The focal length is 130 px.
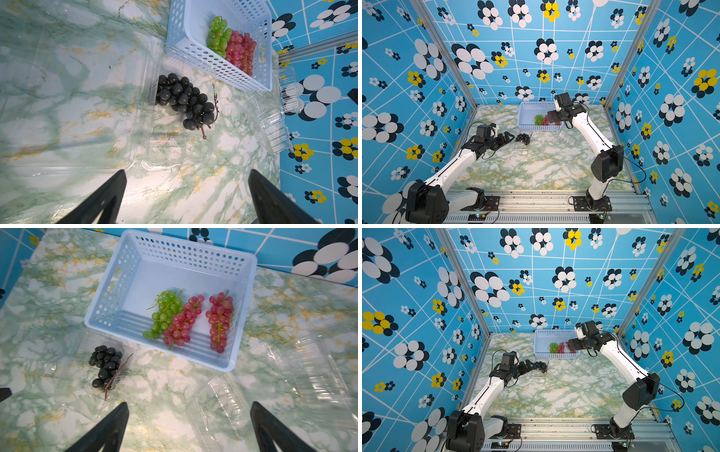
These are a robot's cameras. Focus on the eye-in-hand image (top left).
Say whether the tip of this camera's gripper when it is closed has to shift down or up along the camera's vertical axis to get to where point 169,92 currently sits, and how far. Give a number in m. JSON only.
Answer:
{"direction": "up", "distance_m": 0.071}

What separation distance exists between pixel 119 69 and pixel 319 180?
893mm

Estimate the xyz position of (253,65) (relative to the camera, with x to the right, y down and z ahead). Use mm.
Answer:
(238, -127, 433)

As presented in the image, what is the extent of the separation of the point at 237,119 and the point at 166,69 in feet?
0.928

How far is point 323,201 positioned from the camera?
553mm

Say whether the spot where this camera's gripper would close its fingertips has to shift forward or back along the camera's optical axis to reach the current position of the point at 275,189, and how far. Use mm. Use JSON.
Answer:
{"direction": "back", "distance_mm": 24}

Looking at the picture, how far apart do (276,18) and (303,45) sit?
0.278m

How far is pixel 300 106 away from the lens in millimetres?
669

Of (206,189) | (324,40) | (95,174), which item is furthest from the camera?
(324,40)

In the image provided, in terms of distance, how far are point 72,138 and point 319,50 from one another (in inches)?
39.06

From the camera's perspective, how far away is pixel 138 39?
0.218 meters

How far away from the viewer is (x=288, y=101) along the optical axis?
0.710 meters

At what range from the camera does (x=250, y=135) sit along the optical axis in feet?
1.498

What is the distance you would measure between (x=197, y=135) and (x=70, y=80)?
0.786 ft

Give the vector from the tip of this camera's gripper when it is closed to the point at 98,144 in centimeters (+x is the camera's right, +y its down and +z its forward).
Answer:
(-12.1, 0.1, 8.0)

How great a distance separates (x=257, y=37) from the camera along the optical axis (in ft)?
1.428

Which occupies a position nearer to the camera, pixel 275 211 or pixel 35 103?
pixel 275 211

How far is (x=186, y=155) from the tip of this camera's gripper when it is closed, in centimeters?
18.2

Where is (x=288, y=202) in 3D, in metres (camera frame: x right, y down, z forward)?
(0.052, 0.046, 0.063)

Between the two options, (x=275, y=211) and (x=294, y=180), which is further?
(x=294, y=180)

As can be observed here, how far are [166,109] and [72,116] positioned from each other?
0.140 m

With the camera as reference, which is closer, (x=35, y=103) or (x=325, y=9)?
(x=35, y=103)

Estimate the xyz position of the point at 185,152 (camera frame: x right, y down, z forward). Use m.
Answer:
(0.003, 0.096, 0.270)

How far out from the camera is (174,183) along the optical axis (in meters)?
0.249

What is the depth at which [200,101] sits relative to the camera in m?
0.243

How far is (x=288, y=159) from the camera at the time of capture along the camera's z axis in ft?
2.195

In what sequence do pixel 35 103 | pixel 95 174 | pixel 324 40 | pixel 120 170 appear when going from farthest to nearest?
pixel 324 40
pixel 95 174
pixel 35 103
pixel 120 170
